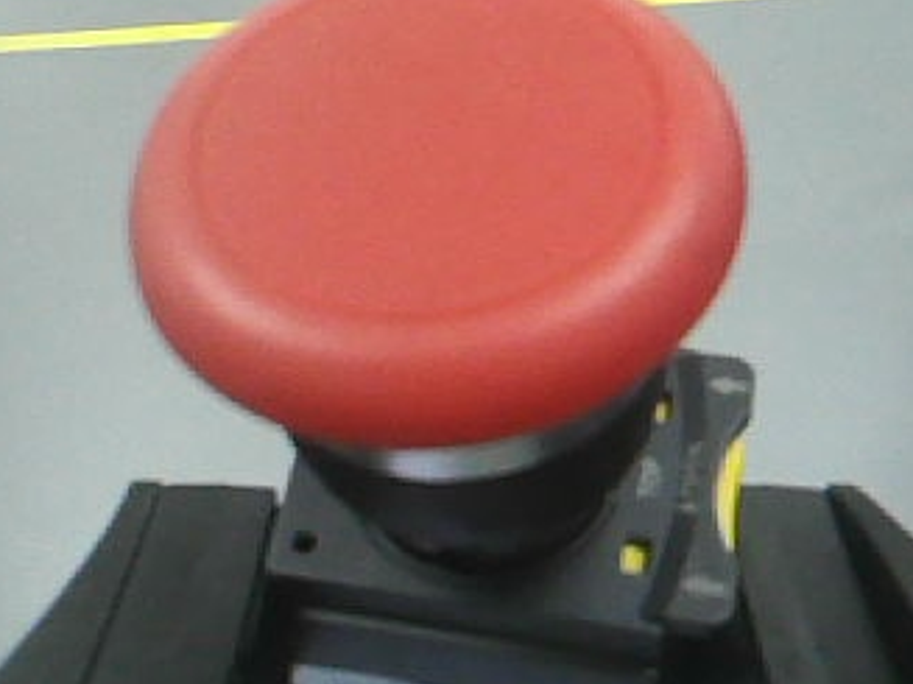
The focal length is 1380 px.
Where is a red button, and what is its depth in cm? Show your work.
Location: (442, 196)
Endpoints: (132, 225), (747, 174)
Size in pixels = √((747 − 132)² + (225 − 174)²) = 617 px
Physical size ≈ 4.0 cm
Distance = focal length × physical size ÷ size in pixels = 1380 × 4.0 ÷ 617 = 8.9 cm
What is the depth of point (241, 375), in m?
0.083
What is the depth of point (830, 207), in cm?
185.6
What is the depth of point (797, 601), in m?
0.100
